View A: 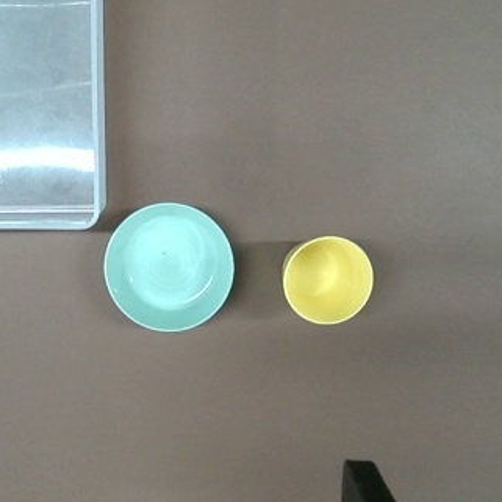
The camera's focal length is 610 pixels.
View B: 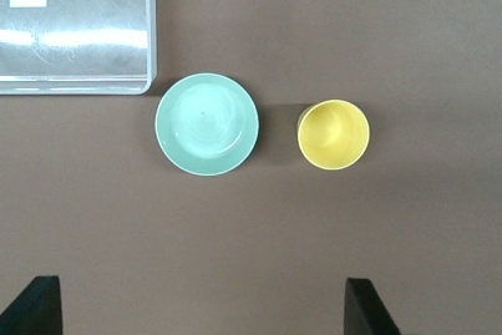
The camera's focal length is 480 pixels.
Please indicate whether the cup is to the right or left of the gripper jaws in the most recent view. right
